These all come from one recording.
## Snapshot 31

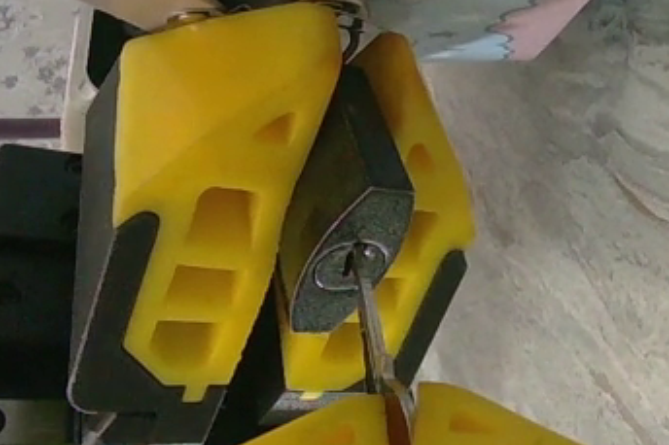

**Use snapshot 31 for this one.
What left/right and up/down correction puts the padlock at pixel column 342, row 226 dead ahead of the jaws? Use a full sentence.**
Lining up the fingers on the padlock at pixel column 342, row 226 means moving them 0.7 centimetres left and 1.7 centimetres up.

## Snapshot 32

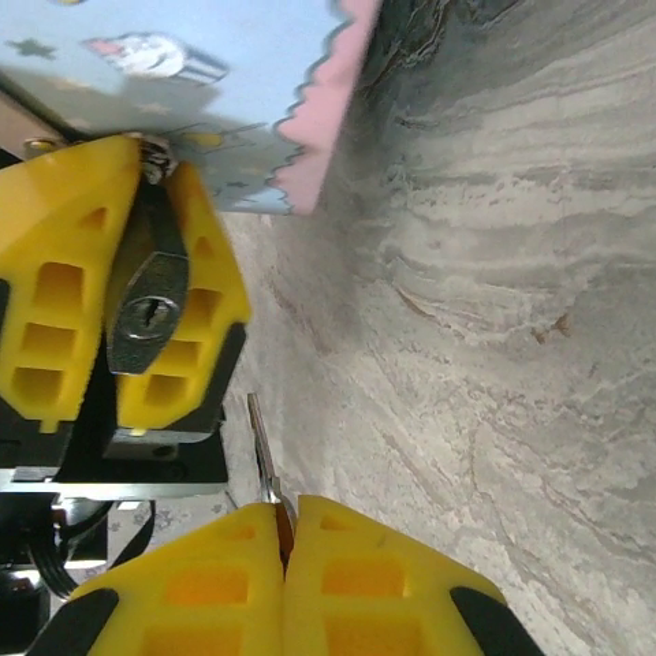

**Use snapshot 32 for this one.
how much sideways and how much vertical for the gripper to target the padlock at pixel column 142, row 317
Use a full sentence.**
To line the gripper up with the padlock at pixel column 142, row 317, it should move 2.8 centimetres left and 2.8 centimetres up.

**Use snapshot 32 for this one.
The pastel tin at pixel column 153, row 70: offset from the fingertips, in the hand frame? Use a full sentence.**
The gripper-frame move from the fingertips to the pastel tin at pixel column 153, row 70 is 2.2 centimetres left, 7.3 centimetres up and 2.9 centimetres forward.

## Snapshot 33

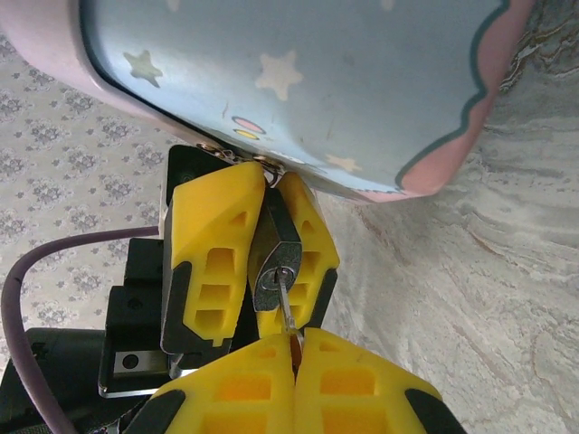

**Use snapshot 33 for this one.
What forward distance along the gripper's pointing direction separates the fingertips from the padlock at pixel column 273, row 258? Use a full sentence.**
The forward offset of the padlock at pixel column 273, row 258 from the gripper's fingertips along the approach axis is 2.2 centimetres.

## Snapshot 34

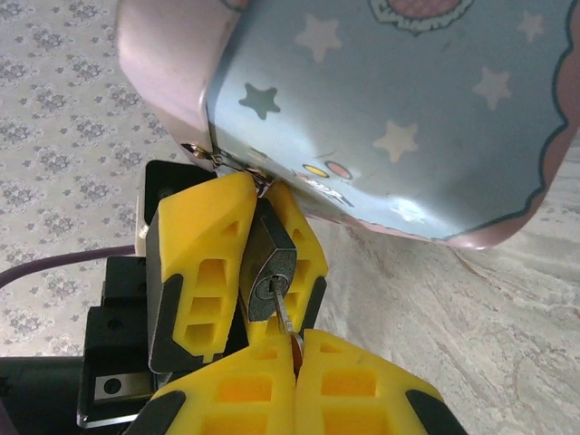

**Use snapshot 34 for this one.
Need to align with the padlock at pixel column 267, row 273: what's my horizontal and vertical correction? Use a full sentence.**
Centering the claw on the padlock at pixel column 267, row 273 means moving it 0.8 centimetres left and 1.1 centimetres up.

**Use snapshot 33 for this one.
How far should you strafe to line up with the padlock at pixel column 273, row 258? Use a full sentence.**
To line the gripper up with the padlock at pixel column 273, row 258, it needs to move 0.6 centimetres left.

